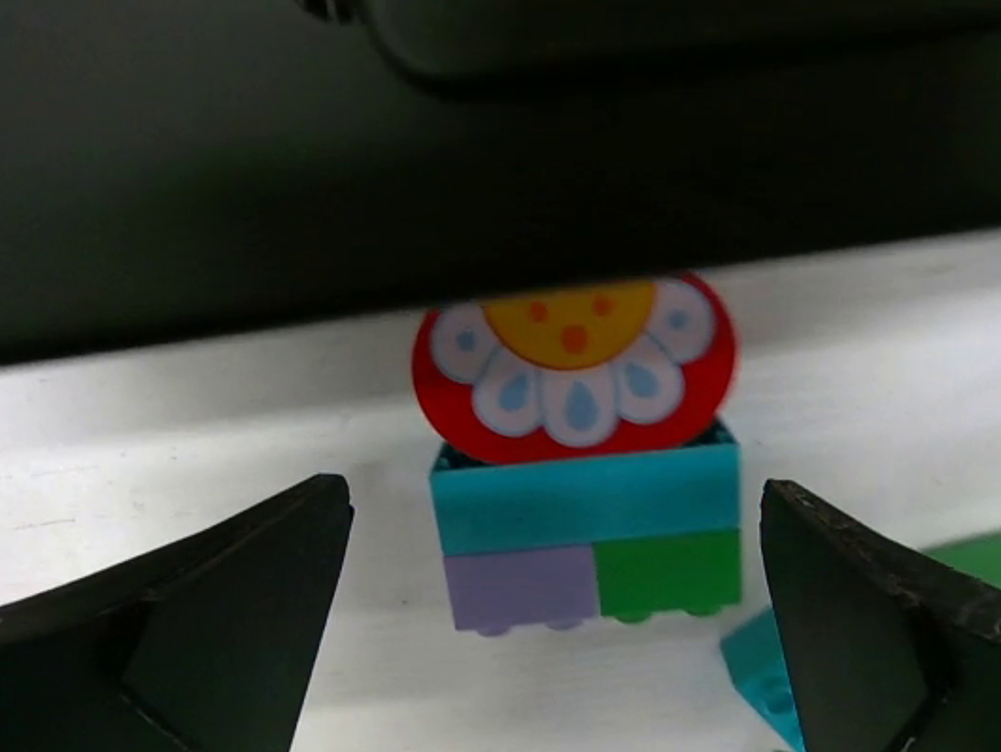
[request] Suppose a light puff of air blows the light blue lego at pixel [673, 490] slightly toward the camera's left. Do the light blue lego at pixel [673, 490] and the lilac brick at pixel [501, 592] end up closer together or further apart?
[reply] Closer together
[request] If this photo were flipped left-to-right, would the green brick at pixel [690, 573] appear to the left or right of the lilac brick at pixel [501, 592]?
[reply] Left
